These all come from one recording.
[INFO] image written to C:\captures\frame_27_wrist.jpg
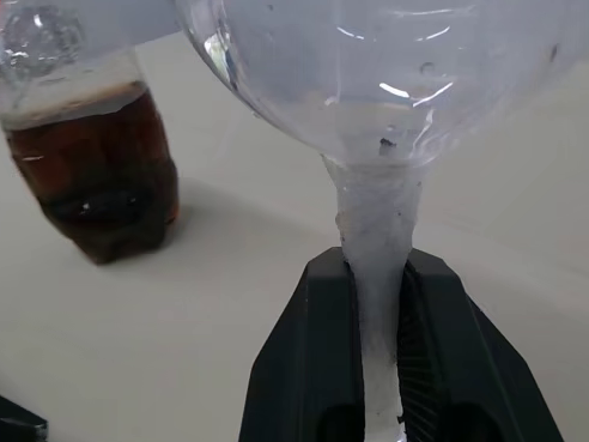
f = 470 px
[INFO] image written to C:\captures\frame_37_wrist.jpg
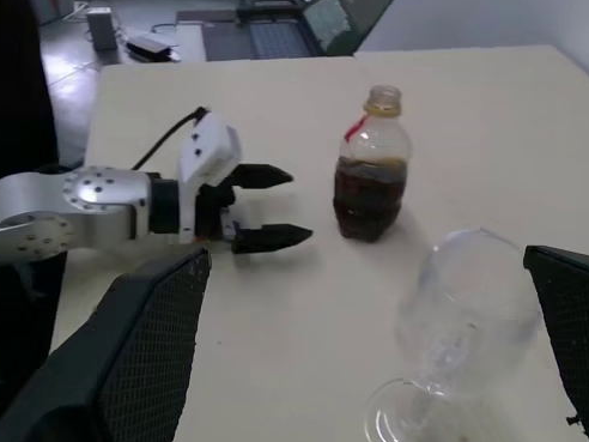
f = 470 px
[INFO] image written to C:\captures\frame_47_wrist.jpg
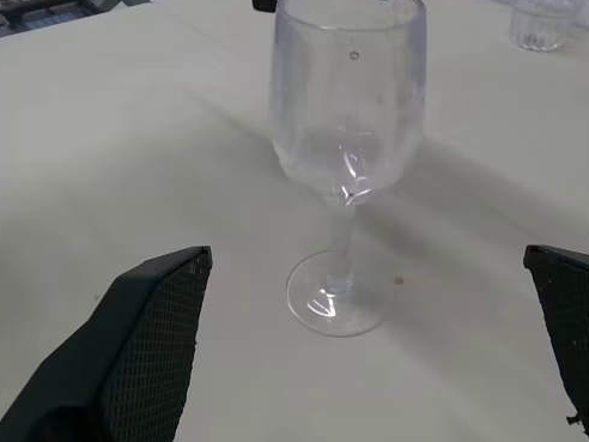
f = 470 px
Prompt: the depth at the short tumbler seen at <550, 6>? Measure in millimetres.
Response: 509 millimeters

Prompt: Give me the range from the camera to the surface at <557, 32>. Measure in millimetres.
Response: 522 millimeters

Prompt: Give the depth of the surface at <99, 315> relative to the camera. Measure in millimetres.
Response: 70 millimeters

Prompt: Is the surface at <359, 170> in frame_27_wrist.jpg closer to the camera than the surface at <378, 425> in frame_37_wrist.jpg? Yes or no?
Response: yes

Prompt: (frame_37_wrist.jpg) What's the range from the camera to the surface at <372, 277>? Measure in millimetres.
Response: 431 millimeters

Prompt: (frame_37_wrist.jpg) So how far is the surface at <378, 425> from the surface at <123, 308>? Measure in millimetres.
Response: 307 millimeters

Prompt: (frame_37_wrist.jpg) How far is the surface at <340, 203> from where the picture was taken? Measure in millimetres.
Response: 442 millimeters

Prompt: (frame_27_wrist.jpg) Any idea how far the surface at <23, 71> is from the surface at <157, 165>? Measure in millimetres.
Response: 73 millimeters

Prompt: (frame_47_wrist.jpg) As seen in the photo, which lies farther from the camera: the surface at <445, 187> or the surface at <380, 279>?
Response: the surface at <445, 187>

